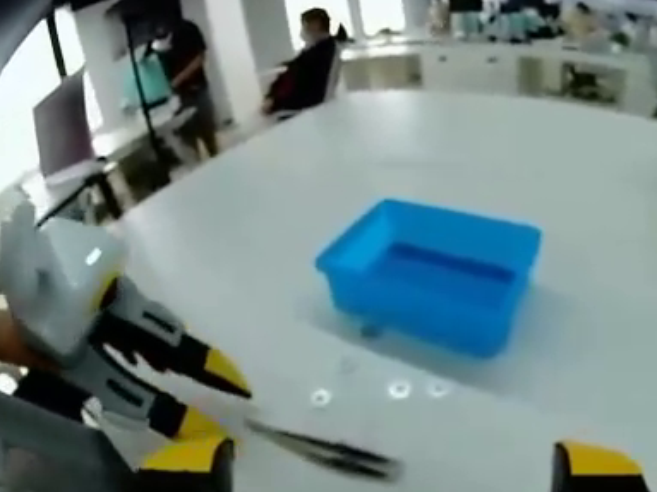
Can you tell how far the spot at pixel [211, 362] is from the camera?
24.4 centimetres
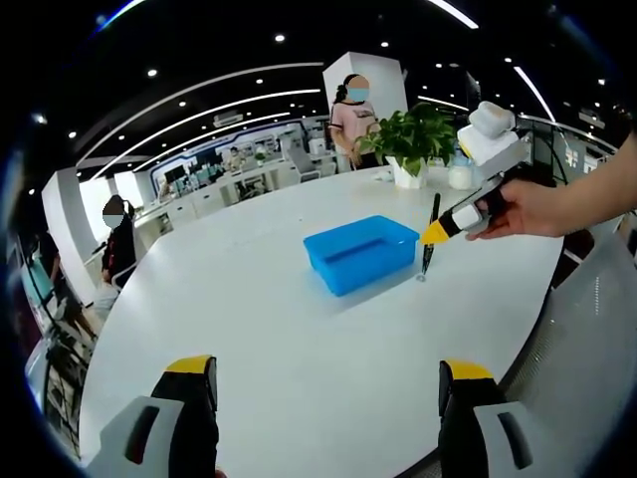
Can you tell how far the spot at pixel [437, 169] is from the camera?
103.4 centimetres
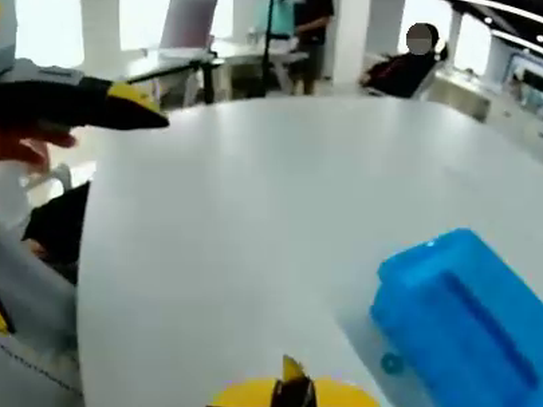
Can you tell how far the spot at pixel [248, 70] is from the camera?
235.2 centimetres
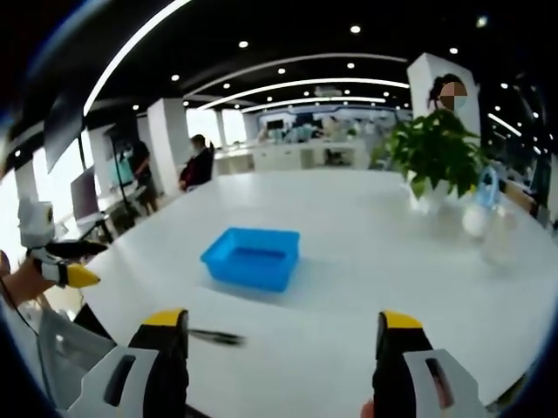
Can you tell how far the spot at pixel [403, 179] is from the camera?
78.6 centimetres
